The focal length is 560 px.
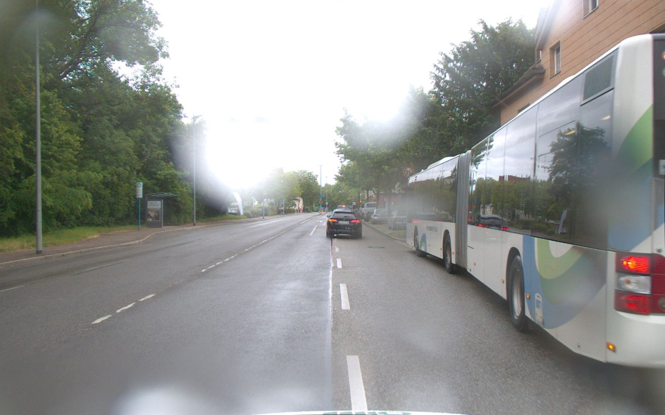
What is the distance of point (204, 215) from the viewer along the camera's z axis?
220 feet

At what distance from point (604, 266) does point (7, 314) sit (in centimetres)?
729

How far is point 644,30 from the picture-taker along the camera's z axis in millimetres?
4021

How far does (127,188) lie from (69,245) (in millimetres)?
24027

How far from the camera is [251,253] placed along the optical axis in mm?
18479

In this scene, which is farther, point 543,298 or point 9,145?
point 9,145

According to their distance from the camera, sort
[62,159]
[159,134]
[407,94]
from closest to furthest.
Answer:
[62,159]
[407,94]
[159,134]

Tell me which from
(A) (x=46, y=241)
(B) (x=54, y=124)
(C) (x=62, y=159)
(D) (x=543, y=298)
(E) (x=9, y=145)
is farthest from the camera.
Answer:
(C) (x=62, y=159)

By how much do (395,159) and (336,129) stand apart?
10.3 m

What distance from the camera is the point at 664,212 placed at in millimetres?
3877

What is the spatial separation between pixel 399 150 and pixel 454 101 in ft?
22.6

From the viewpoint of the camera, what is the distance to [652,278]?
3.92 m

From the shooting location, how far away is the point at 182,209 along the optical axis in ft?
181

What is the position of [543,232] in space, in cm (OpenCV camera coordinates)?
(225, 30, 611)

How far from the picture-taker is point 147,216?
48.6 m

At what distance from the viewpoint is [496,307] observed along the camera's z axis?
28.0 ft

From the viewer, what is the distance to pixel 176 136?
57.4 m

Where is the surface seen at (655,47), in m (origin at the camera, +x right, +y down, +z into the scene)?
(2.26, -1.07, 3.99)

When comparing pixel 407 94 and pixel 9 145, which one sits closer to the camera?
pixel 9 145

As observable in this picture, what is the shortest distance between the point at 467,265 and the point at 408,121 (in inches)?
837

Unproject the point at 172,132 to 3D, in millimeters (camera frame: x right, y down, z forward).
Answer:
(-16931, -6989, 57326)

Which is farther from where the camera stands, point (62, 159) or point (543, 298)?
point (62, 159)

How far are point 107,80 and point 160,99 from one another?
14.8 feet
